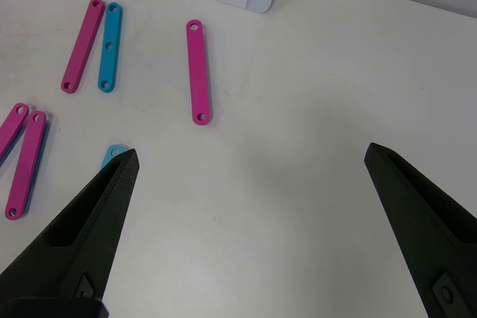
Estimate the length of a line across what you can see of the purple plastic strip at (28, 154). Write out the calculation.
Actual size ≈ 12.9 cm
Edges: (12, 219), (40, 111)
Size in pixels = sqrt((40 - 12)^2 + (219 - 111)^2) = 112 px
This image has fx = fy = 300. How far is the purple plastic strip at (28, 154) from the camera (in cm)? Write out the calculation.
Depth = focal length * actual size / size in pixels = 300 * 12.9 / 112 = 34.6 cm
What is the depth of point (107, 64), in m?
0.360
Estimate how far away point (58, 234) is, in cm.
8.0
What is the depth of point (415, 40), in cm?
34.7
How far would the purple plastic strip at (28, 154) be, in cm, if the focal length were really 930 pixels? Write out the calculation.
Depth = focal length * actual size / size in pixels = 930 * 12.9 / 112 = 107.1 cm
